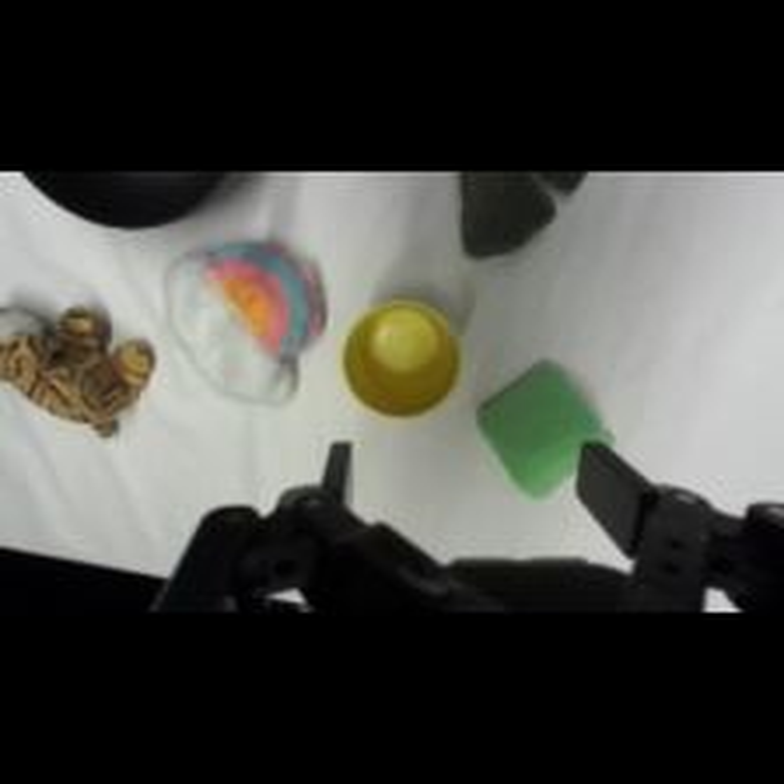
* **the yellow cup real width (centimeters):** 9
* **distance from camera to the small green block (centimeters):** 33
* **the yellow cup distance from viewpoint (centimeters):** 35
